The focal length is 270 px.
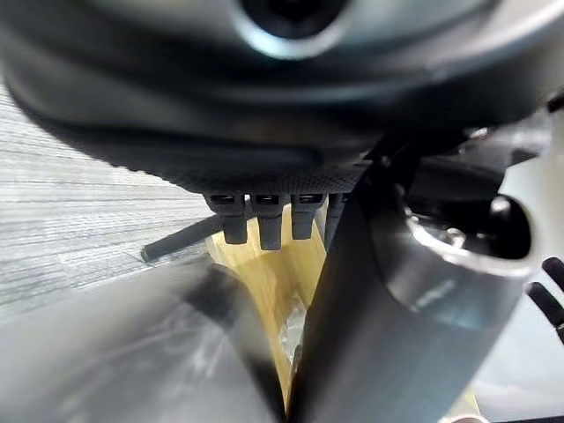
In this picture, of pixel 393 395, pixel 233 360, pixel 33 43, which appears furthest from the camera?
pixel 233 360

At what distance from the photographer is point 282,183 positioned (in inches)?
3.16

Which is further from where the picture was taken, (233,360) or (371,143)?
(233,360)

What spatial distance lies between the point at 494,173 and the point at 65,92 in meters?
0.089

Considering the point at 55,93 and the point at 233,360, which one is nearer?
the point at 55,93

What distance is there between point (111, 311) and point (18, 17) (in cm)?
7.9

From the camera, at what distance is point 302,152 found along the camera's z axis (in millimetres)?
60

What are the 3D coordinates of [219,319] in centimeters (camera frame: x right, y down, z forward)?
(-2.8, 3.6, 9.8)

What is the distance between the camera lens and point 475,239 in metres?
0.067

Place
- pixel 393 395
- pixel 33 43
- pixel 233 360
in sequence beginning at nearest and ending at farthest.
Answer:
1. pixel 33 43
2. pixel 393 395
3. pixel 233 360

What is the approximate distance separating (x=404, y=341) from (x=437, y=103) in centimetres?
4.6

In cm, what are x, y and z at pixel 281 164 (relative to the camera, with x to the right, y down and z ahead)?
(-0.3, -1.4, 6.5)

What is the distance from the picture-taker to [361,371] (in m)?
0.062

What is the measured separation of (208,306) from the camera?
0.340 feet

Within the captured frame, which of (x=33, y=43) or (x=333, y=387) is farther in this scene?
(x=333, y=387)

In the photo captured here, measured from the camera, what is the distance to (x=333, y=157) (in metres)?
0.063

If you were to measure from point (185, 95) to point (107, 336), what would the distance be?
6.8 centimetres

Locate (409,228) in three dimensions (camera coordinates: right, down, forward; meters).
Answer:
(0.023, 0.001, 0.053)

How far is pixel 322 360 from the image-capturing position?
0.071 meters

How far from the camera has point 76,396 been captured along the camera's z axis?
5.4cm

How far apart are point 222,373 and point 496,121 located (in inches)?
3.60

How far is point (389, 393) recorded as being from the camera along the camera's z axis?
0.061 m

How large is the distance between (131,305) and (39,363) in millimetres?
27
